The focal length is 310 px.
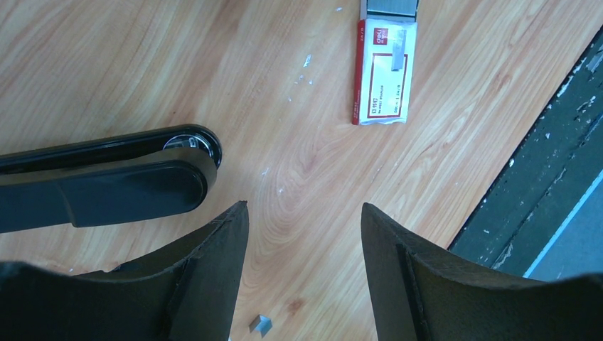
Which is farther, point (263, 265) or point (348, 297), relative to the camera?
point (348, 297)

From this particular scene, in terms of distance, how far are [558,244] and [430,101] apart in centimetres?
25.4

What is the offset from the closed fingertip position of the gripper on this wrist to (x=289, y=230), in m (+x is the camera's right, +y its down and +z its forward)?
(-0.012, 0.027, 0.088)

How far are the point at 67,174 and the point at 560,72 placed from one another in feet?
1.205

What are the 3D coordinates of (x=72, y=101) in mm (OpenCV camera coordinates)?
(-130, -40, 169)

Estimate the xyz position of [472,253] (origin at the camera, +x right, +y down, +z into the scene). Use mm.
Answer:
(167, 81, 308)

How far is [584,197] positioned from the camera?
32.8cm

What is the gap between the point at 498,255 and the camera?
317 millimetres

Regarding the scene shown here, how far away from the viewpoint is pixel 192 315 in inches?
2.90

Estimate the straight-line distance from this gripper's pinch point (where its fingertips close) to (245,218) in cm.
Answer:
2.9

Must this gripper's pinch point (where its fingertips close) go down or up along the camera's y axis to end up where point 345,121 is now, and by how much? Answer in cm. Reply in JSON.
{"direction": "up", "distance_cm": 5.5}

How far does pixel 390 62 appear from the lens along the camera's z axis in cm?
20.4

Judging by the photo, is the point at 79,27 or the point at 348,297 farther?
the point at 348,297

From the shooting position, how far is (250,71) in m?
0.192

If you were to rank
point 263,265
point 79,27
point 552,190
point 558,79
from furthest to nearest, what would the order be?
point 552,190
point 558,79
point 263,265
point 79,27

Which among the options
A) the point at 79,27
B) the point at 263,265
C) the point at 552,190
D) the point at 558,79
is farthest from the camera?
the point at 552,190

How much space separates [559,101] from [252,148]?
28.0cm

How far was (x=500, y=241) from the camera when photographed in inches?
12.33

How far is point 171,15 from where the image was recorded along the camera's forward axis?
0.170m

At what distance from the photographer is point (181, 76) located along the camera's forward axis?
0.181 m

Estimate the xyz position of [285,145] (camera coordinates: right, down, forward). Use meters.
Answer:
(-0.015, -0.020, 0.214)

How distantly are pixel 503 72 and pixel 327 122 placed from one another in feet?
0.515

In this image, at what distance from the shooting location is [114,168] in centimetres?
13.6

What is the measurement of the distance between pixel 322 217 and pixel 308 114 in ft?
0.268

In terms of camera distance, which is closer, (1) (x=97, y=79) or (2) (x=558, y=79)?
(1) (x=97, y=79)

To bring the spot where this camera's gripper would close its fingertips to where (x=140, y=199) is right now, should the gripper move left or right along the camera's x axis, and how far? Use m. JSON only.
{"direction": "left", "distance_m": 0.075}

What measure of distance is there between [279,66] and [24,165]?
15.2 cm
